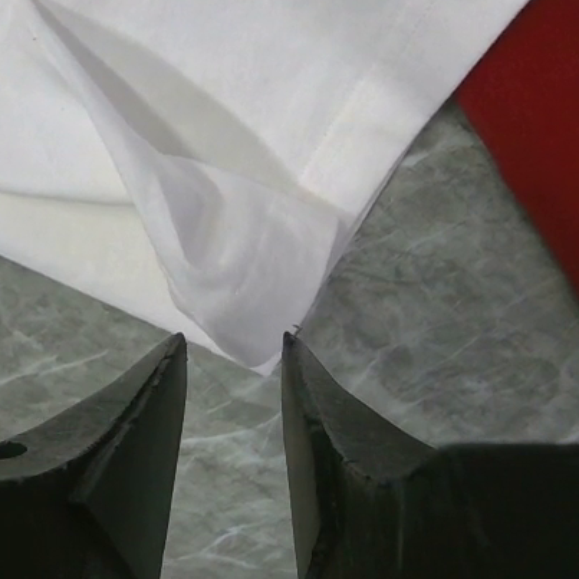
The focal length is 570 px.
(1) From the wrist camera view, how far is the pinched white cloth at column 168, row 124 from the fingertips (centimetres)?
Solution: Approx. 8.7 cm.
